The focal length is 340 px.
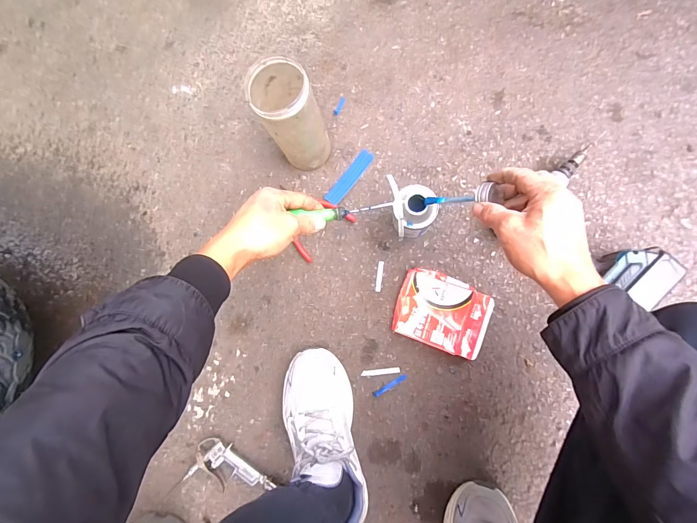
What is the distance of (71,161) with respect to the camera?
0.687 m

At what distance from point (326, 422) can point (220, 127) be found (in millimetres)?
560

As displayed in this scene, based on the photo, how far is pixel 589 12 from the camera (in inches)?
23.56

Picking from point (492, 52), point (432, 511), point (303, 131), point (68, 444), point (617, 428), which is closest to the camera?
point (68, 444)

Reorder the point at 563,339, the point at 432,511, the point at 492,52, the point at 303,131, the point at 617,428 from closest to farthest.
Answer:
1. the point at 617,428
2. the point at 563,339
3. the point at 303,131
4. the point at 432,511
5. the point at 492,52

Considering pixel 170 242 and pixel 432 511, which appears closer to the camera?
pixel 432 511

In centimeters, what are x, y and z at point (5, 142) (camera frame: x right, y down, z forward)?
(-71.1, -24.7, 71.0)

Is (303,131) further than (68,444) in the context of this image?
Yes

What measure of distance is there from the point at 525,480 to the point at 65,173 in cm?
100.7

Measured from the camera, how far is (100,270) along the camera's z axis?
65.8cm

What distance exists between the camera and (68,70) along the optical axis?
2.290 ft

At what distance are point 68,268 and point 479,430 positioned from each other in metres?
0.812

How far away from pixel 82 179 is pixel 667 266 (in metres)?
1.012

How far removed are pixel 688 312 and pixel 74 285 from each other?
3.014ft

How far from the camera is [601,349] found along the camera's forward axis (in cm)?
27.4

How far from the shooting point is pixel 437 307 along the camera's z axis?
1.873 feet

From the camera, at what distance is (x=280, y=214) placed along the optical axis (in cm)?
38.2

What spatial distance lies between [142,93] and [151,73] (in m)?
0.045

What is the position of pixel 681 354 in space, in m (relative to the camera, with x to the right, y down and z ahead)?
(0.242, 0.067, 0.249)

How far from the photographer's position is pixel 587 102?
58.6cm

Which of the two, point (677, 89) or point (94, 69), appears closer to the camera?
point (677, 89)

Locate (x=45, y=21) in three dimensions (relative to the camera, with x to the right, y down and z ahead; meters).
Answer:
(-0.635, -0.502, 0.717)

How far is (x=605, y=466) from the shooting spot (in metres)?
0.281
